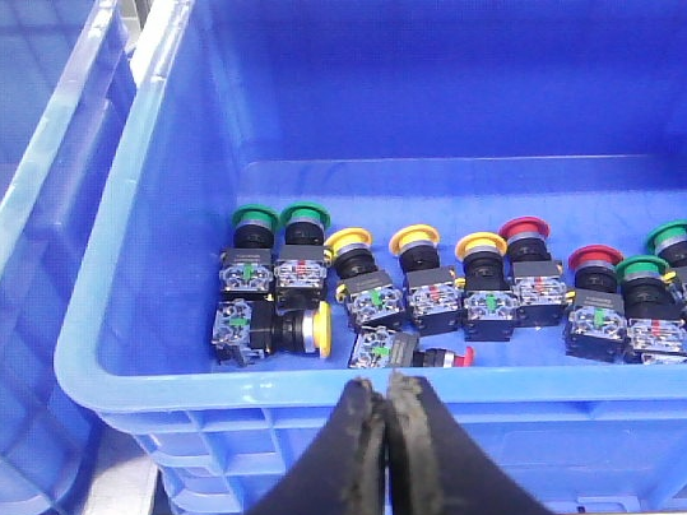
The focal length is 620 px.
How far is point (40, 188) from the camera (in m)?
0.30
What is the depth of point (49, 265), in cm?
31.9
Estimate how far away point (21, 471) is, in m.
0.31
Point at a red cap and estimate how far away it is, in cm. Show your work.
Pixel: (525, 223)
Edge pixels: (501, 228), (548, 227)
Span in the image = sqrt((548 - 501)**2 + (228 - 227)**2) = 47 px
True span ~ 3.5 cm
Depth = focal length * true span / span in the image = 620 * 3.5 / 47 = 46.2 cm
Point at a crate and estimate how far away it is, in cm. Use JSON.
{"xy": [609, 120], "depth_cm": 52.5}
